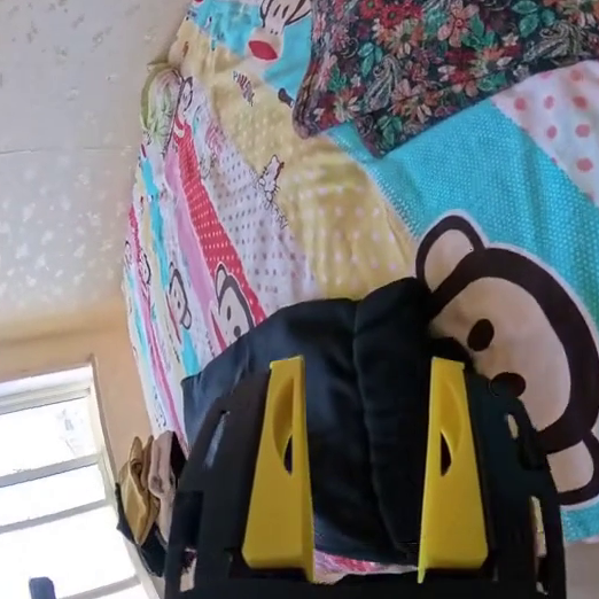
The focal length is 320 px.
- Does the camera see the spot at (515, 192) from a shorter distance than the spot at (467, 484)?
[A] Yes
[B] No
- B
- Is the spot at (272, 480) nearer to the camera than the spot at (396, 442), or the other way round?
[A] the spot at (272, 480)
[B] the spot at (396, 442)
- A
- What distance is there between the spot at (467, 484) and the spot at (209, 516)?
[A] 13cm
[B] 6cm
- B
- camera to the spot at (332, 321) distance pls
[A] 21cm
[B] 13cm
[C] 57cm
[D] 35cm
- A
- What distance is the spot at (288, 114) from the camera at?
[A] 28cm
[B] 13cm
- A
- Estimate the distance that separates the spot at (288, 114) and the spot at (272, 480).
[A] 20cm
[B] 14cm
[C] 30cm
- C
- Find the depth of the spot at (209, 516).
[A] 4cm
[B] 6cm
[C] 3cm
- B
